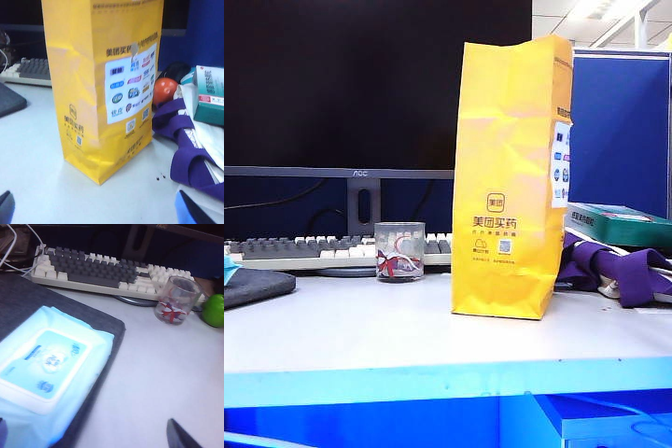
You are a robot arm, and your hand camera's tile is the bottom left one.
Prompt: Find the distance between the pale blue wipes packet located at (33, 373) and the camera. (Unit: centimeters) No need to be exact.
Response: It's 21cm away.

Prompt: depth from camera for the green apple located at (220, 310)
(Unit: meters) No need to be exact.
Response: Somewhere near 0.52m.

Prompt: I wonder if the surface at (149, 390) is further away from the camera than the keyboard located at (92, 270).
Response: no

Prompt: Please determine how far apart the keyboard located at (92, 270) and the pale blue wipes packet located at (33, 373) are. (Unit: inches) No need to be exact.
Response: It comes to 14in.

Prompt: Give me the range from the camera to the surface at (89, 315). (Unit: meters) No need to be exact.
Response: The depth is 0.40m.

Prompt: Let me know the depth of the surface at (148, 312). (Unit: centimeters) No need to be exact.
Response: That's 52cm.

